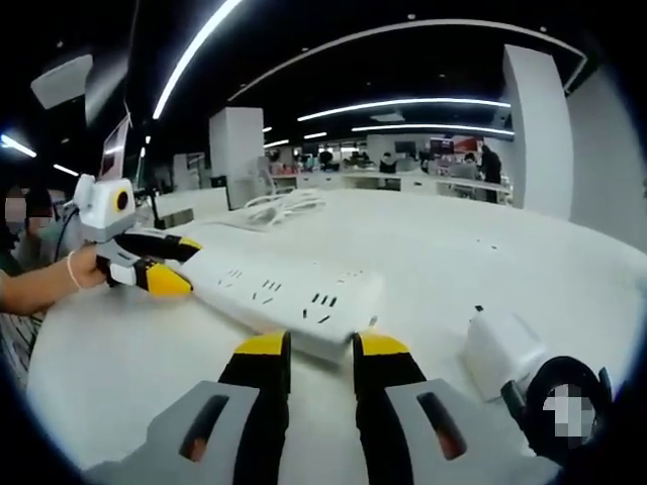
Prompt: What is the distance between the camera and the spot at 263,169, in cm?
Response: Maybe 339.1 centimeters.

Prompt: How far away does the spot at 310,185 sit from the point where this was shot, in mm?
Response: The spot at 310,185 sits about 2924 millimeters away.

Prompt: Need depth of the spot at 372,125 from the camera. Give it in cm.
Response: Estimated at 454.0 centimeters.

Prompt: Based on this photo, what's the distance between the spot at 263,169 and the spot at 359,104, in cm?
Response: I get 267.2 centimeters.

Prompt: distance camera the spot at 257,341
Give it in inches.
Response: It's roughly 3.6 inches from the lens.

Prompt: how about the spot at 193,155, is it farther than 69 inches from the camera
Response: Yes

